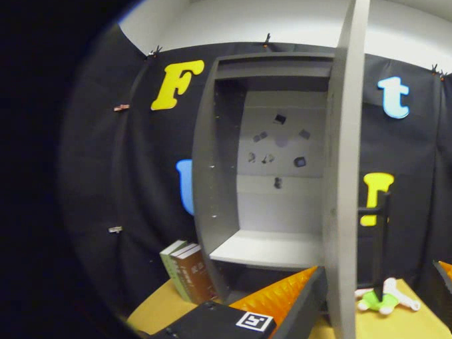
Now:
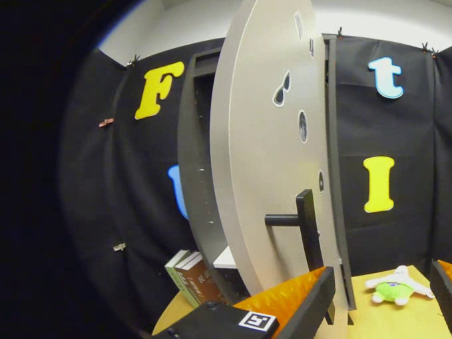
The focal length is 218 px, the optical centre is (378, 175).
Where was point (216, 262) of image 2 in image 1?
[212, 254]
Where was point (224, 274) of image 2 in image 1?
[219, 266]
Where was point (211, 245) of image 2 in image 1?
[211, 237]
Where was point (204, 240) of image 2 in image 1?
[205, 233]
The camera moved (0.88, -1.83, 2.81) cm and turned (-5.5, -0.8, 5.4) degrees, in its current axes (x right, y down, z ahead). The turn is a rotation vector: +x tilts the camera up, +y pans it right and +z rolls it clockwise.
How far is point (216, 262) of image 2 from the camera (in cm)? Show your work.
Same point in image 1: (212, 254)
Lens distortion: too large to triangulate
Depth ≈ 42.7 cm
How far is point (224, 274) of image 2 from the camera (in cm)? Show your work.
Same point in image 1: (219, 266)
Lens distortion: too large to triangulate
Depth ≈ 46.6 cm
